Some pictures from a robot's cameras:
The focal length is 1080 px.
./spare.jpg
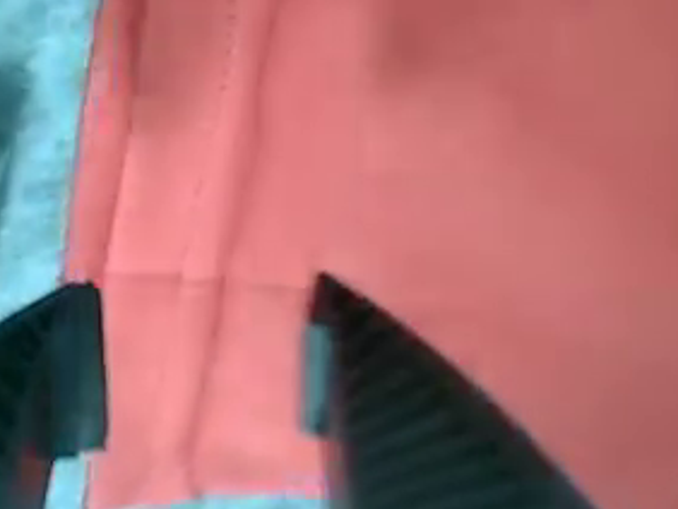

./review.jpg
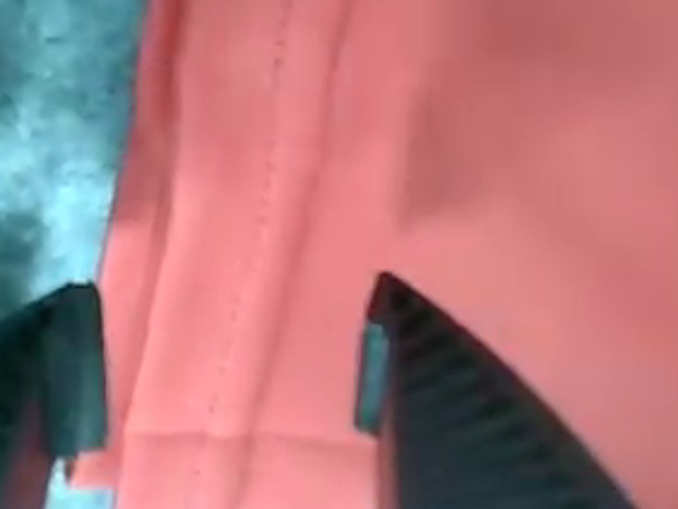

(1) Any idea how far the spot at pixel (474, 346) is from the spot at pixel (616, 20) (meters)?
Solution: 0.042 metres
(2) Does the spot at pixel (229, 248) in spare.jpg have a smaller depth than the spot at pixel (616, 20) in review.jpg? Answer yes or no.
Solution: no
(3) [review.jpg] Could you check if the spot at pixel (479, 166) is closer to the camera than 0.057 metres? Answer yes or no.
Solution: no
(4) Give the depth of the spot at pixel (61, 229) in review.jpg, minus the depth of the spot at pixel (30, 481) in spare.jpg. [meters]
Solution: 0.028 metres
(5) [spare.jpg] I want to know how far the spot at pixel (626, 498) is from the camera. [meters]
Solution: 0.211 metres
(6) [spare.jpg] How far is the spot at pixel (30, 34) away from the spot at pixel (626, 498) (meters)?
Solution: 0.136 metres
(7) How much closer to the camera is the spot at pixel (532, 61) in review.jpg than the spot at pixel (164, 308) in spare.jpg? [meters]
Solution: 0.031 metres
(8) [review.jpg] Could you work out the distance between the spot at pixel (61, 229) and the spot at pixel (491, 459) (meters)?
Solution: 0.062 metres
